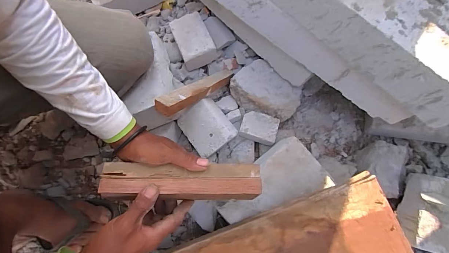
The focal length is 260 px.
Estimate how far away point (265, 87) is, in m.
0.565
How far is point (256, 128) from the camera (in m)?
0.549
